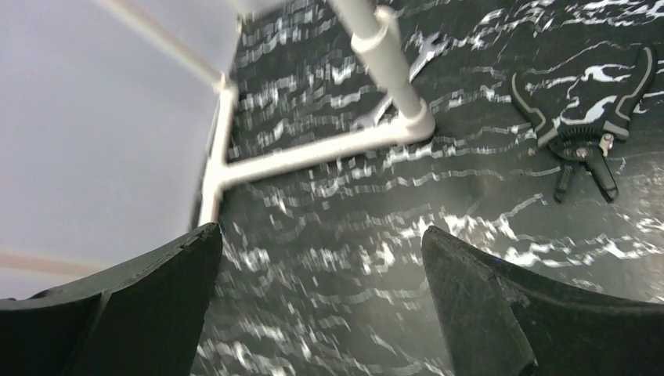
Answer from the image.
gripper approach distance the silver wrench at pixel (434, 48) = 36 cm
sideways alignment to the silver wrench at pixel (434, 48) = right: 15 cm
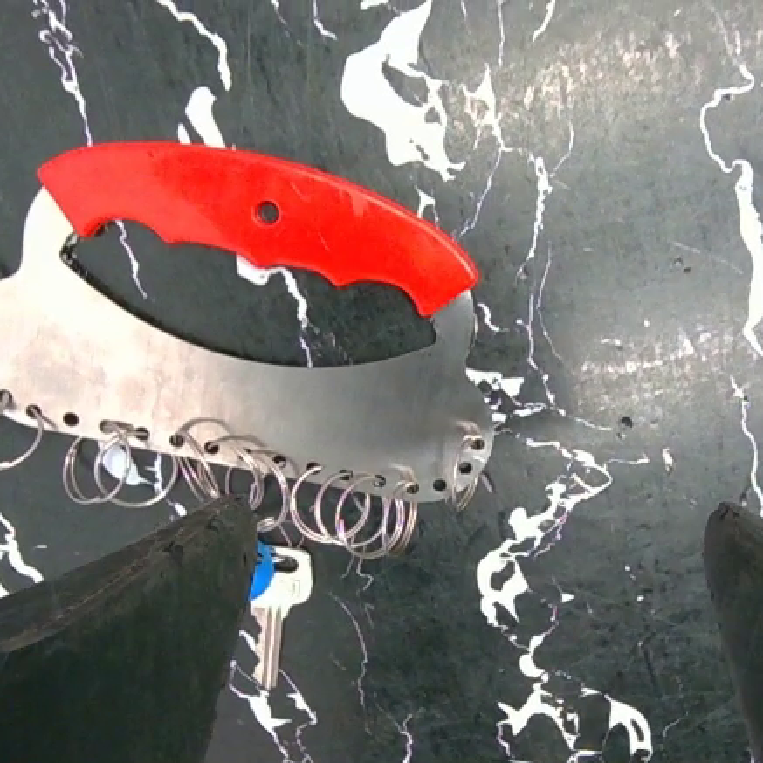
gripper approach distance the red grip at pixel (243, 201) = 9 cm
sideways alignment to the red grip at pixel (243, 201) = left: 6 cm
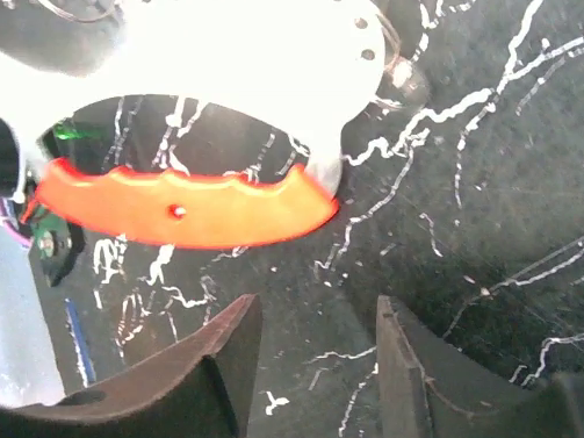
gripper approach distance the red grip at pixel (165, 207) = 4 cm
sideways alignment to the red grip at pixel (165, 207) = left: 5 cm
